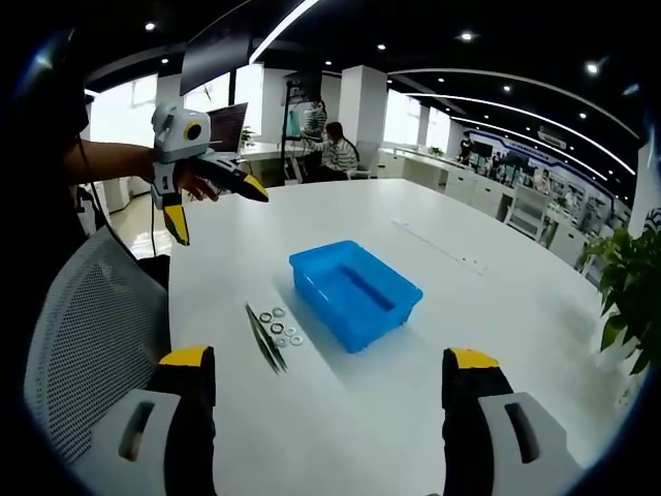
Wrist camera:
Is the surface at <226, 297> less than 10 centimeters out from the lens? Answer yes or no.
No.
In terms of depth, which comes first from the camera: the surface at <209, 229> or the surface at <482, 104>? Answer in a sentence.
That would be the surface at <209, 229>.
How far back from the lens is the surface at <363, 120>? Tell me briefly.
About 379.9 centimeters from the camera.
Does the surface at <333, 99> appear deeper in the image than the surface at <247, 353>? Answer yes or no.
Yes.
